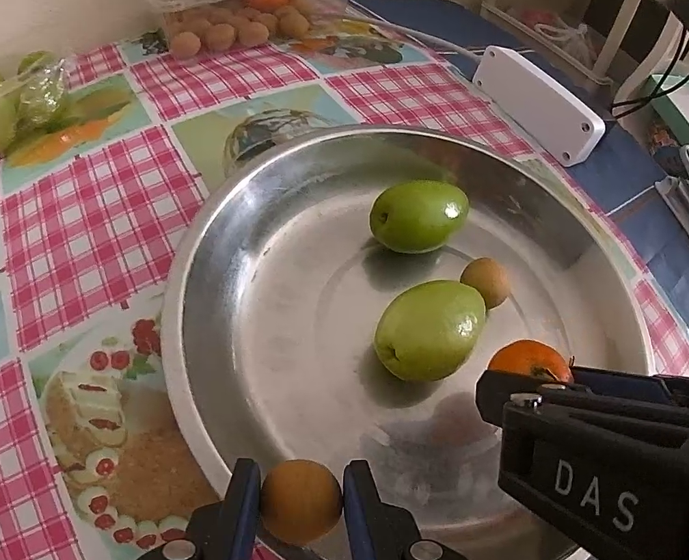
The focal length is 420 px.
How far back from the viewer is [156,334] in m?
0.17

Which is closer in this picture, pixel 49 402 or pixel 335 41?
pixel 49 402

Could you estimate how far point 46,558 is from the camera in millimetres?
110

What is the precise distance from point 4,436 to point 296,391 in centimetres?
13.9

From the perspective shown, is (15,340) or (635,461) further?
(15,340)

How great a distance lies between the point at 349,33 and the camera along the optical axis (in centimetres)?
36.0

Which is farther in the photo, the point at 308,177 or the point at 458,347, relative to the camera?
the point at 308,177

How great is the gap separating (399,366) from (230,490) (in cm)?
8.7

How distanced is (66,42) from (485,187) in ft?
1.29

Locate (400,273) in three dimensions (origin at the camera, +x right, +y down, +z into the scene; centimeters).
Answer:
(2.8, -0.3, 20.8)

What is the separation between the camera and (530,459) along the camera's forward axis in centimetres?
6.8

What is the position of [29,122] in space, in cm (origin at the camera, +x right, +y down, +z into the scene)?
(-21.7, -12.8, 22.6)

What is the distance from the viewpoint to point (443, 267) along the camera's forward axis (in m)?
0.21

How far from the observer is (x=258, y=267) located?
192 mm

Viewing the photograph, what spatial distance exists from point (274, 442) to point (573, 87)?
0.48 metres

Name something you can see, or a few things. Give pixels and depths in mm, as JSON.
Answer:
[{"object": "brown round fruit", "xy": [302, 508], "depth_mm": 100}, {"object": "tangerine", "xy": [528, 359], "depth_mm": 141}, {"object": "white box", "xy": [536, 104], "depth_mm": 290}, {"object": "wide steel bowl", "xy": [220, 262], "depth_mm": 174}]

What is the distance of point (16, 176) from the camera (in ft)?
0.70

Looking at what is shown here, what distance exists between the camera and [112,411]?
0.15m
